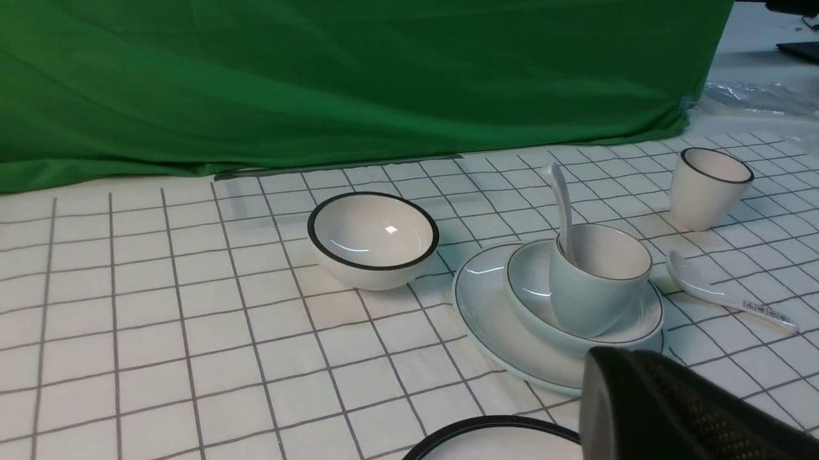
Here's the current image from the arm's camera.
the bowl at pixel x=371, y=230 measured width	11 cm
the bowl at pixel x=371, y=230 depth (from camera)	53 cm
